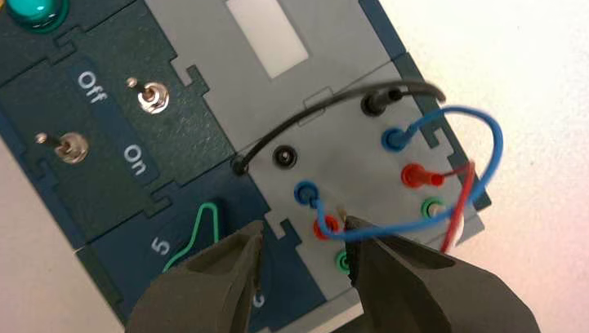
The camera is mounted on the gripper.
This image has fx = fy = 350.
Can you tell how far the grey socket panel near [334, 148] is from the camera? I'd estimate 0.192 m.
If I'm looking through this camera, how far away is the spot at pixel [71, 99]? 0.185 m from the camera.
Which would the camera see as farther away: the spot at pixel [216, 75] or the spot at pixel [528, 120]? The spot at pixel [528, 120] lies farther out.
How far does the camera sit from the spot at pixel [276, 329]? Estimated at 0.196 m.
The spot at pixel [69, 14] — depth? The spot at pixel [69, 14] sits about 0.183 m away.
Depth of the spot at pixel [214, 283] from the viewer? Approximately 0.081 m.
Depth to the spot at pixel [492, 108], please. About 0.280 m from the camera.
